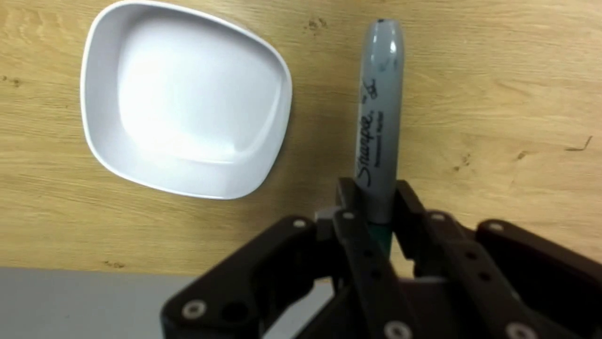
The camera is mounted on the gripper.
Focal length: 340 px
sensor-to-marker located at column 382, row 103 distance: 5.6 inches
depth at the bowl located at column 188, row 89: 14.2 inches
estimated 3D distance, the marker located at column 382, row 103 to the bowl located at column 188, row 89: 10.7 inches
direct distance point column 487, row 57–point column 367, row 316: 15.0 inches
